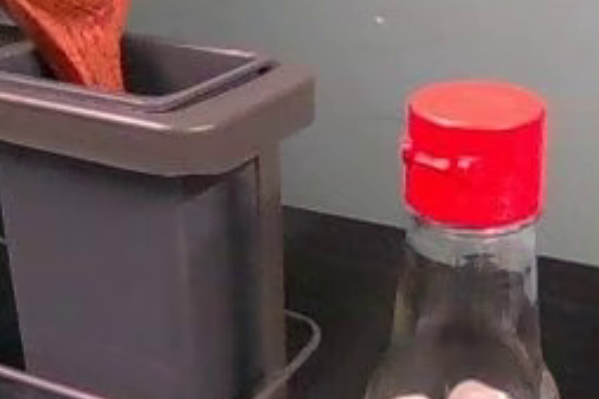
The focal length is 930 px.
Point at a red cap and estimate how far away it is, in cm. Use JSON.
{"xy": [472, 152], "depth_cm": 18.3}
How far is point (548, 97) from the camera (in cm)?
80.5
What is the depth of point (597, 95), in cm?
78.8
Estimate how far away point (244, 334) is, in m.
0.254
